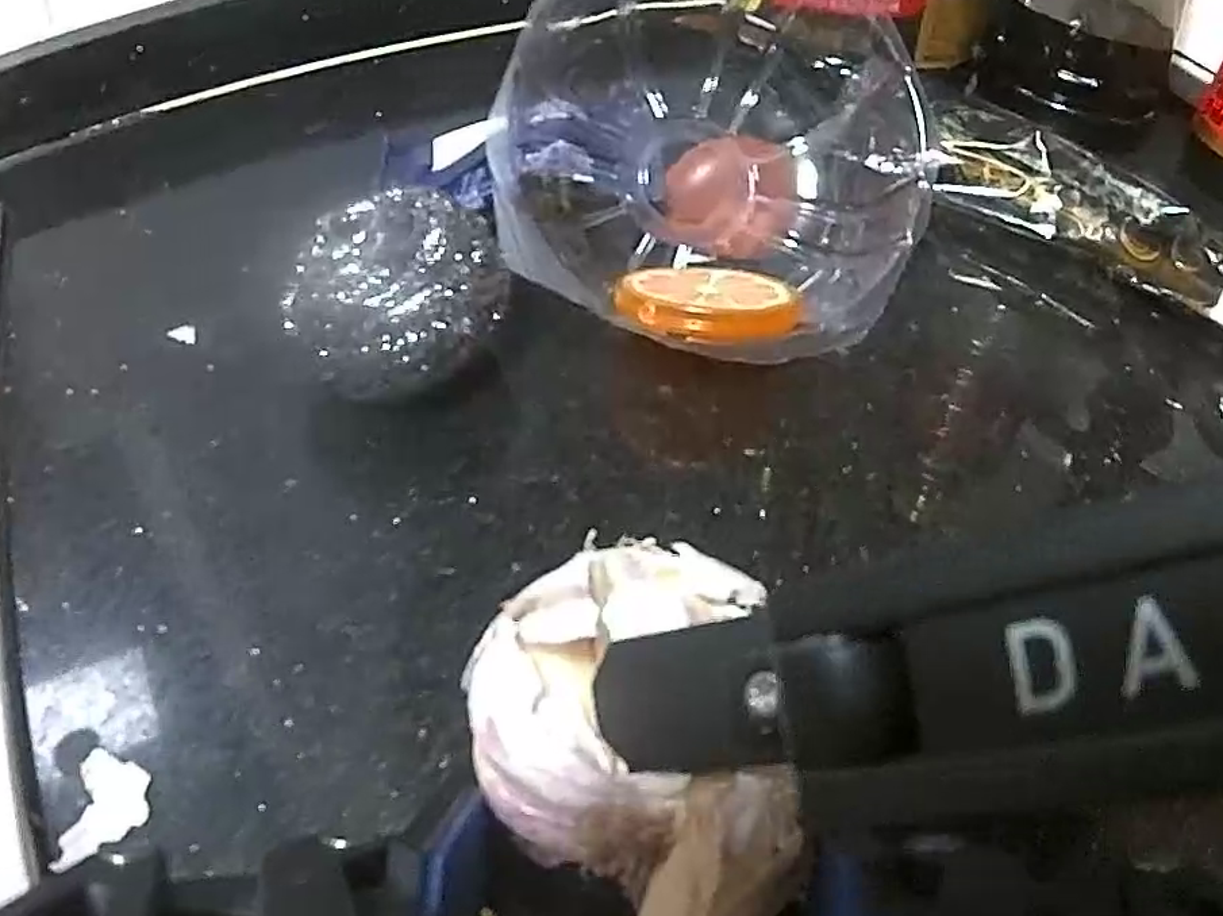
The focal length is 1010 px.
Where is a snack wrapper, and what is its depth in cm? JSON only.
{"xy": [1166, 229], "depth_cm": 27.3}
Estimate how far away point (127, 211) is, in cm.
29.8
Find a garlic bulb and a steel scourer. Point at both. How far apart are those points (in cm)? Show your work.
Garlic bulb: at (535, 722), depth ≈ 13.9 cm
Steel scourer: at (395, 311), depth ≈ 21.8 cm
Offset across the image ≈ 8.8 cm
Depth offset = 21.8 − 13.9 = 7.9 cm
Straight-line distance = √(offset across the image² + depth offset²) = √(8.8² + 7.9²) = 11.8 cm
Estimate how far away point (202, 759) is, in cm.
17.7
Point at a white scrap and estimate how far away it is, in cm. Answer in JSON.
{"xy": [104, 788], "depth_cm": 17.1}
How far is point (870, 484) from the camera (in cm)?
23.1
